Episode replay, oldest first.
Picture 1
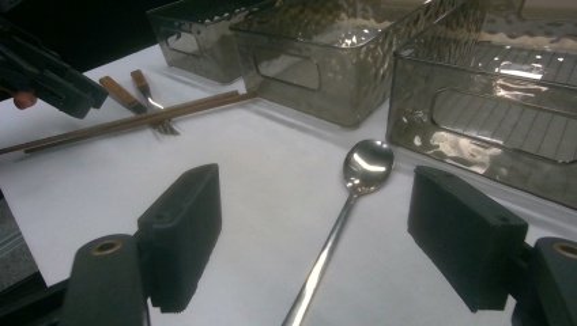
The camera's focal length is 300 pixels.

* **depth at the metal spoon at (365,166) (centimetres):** 22.8
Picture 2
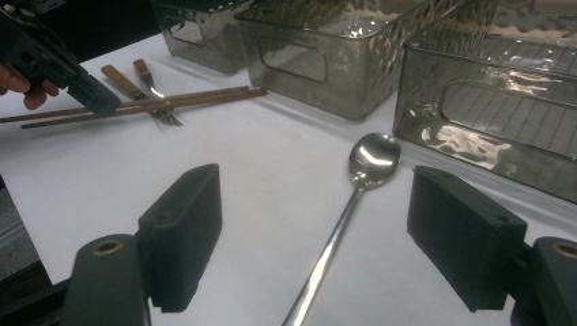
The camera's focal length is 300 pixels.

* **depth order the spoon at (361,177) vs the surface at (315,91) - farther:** surface at (315,91)
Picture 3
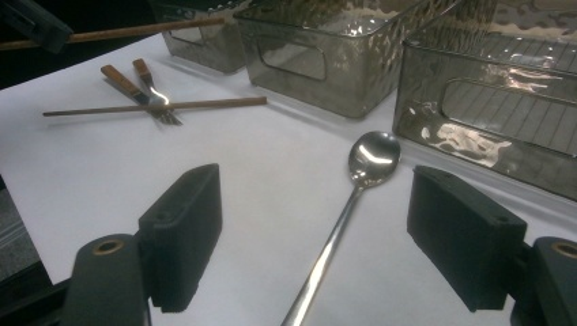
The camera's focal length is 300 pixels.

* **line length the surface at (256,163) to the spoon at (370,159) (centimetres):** 9.1
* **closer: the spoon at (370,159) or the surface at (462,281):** surface at (462,281)
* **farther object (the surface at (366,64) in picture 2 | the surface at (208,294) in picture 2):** surface at (366,64) in picture 2
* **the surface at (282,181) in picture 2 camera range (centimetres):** 22.7
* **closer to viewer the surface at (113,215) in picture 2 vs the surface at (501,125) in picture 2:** surface at (501,125) in picture 2
